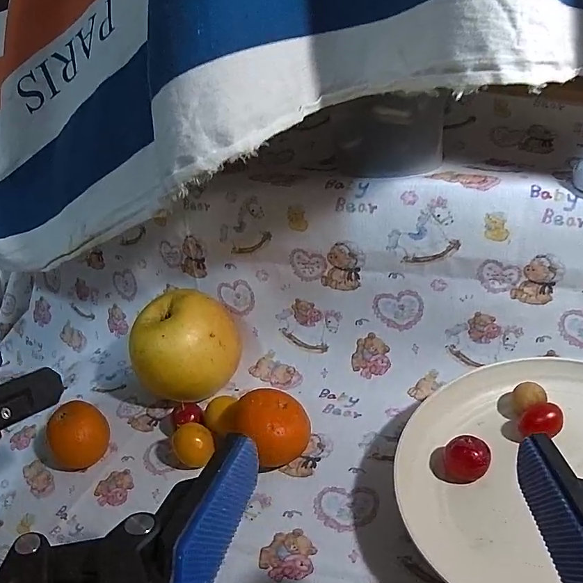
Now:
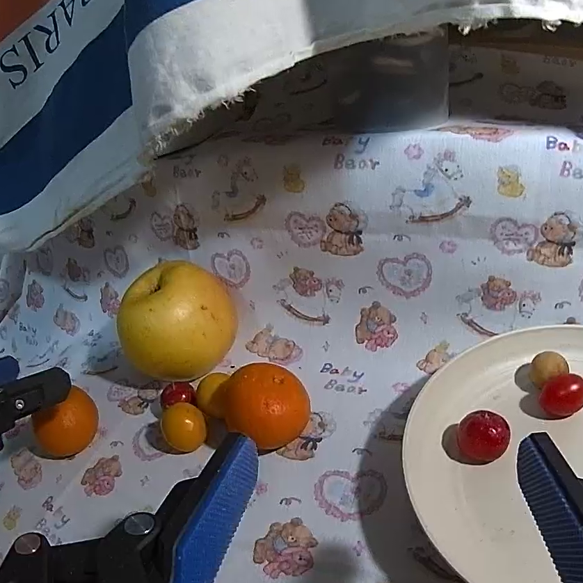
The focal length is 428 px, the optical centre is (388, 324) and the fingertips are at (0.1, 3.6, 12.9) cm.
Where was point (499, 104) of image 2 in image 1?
[490, 148]
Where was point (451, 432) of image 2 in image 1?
[438, 454]
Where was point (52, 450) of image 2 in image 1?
[65, 462]
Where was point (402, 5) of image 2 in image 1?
[402, 63]
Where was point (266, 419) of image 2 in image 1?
[271, 440]
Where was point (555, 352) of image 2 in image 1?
[534, 382]
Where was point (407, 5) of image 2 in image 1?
[407, 64]
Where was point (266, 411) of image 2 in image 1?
[271, 433]
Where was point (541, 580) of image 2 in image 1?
out of view
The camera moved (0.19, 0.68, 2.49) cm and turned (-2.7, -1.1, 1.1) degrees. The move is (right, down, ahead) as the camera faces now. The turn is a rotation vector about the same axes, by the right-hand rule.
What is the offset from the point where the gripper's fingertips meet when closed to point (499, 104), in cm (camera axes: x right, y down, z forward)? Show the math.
In image 1: (490, 148)
Lens distortion: too large to triangulate
Depth by eye: about 28.3 cm
Right of the camera: about 8.3 cm
Down from the camera: about -16.5 cm
From the fingertips = (right, down, depth) - fingertips = (8.3, -16.5, 28.3) - (0.1, 3.6, 12.9) = (8.2, -20.1, 15.4) cm
If I closed now, would that point be between the fingertips? no
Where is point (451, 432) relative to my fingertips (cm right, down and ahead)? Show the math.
In image 1: (438, 454)
Lens distortion: small
With the camera's turn undone = (438, 454) rotated by (2.7, 1.1, -1.1) degrees = (448, 432)
Disparity in x = 448 - 451 = -3 px, too small to triangulate
Depth by eye: about 22.1 cm
Right of the camera: about 3.4 cm
Down from the camera: about 5.7 cm
From the fingertips = (right, down, depth) - fingertips = (3.4, 5.7, 22.1) - (0.1, 3.6, 12.9) = (3.3, 2.1, 9.2) cm
If I closed now, would that point be between the fingertips? no
